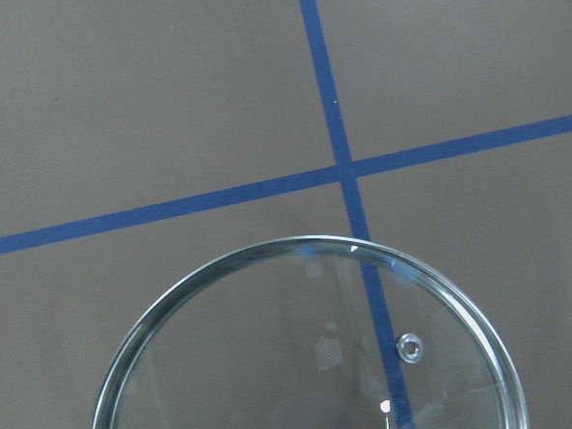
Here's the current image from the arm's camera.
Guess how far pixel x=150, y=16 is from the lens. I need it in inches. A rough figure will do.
11 inches
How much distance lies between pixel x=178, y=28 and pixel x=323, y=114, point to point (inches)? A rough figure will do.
4 inches
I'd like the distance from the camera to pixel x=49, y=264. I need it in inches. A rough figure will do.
11 inches
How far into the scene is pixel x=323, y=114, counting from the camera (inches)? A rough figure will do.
11 inches
